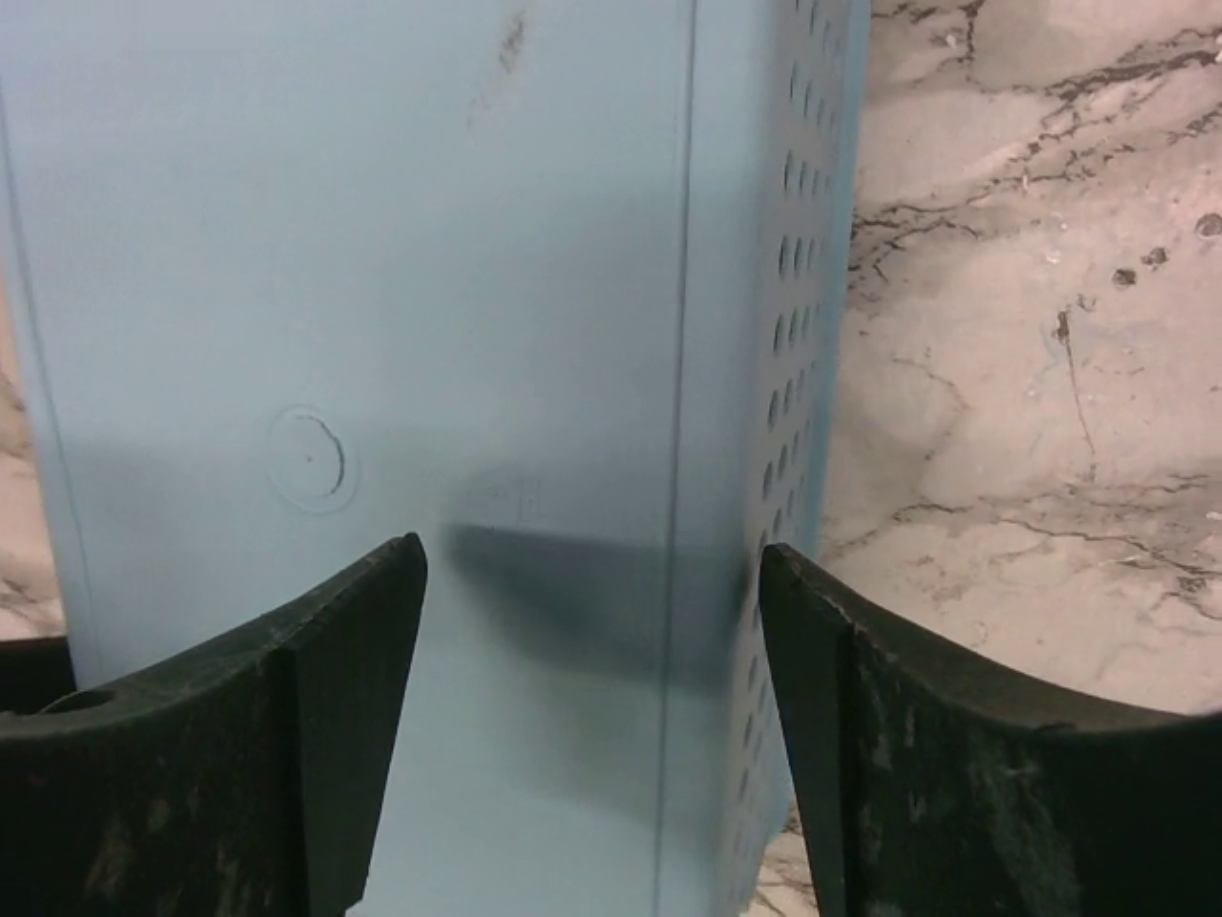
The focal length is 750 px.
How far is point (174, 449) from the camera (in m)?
0.177
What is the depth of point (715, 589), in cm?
14.2
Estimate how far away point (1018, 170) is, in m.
0.178
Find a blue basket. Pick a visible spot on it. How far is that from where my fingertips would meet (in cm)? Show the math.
Where the fingertips would meet: pixel (587, 562), depth: about 14.9 cm
Blue basket: pixel (478, 276), depth: about 13.9 cm
Forward = object depth - fingertip depth = 13.9 - 14.9 = -1.0 cm
Right of the fingertips: about -2.0 cm
Down from the fingertips: about -5.4 cm
Total distance = sqrt(forward^2 + right^2 + down^2) = sqrt((-1.0)^2 + (-2.0)^2 + (-5.4)^2) = 5.8 cm
